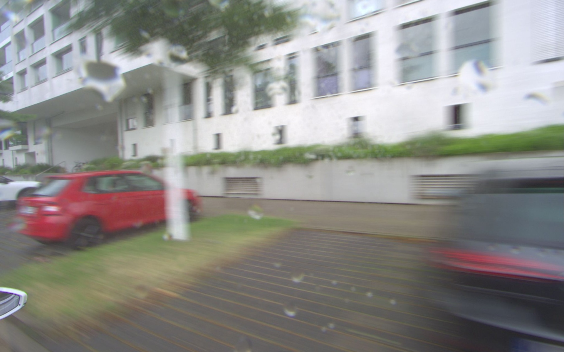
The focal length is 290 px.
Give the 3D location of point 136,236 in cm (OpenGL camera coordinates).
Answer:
(-323, -118, -638)

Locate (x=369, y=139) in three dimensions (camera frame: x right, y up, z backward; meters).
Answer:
(3.32, 1.53, -10.98)

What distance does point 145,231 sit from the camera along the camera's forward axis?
276 inches

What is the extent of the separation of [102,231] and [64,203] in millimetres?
944

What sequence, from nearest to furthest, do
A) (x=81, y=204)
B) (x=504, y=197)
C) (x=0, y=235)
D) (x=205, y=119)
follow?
(x=504, y=197) < (x=81, y=204) < (x=0, y=235) < (x=205, y=119)

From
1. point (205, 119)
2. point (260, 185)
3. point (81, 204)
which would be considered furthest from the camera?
point (205, 119)

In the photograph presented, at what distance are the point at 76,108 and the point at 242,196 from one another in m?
20.7

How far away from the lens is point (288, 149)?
11.7 m

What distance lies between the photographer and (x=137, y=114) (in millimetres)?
20657

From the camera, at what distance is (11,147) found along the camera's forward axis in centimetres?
3075

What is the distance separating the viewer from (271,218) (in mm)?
7166

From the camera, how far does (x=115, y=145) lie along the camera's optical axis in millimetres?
30924

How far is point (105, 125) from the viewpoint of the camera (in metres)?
30.4

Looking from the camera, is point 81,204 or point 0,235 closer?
point 81,204

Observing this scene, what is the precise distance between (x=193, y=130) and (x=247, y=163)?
7.76 metres

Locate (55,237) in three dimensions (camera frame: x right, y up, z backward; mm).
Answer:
(-4082, -975, -5202)

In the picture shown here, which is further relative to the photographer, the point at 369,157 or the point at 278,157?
the point at 278,157

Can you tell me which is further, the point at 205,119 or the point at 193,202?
the point at 205,119

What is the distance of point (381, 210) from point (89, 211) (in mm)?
7013

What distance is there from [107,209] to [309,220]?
4417mm

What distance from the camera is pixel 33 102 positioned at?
22696mm

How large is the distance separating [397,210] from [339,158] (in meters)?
2.65

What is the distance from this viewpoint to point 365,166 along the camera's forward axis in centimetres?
926
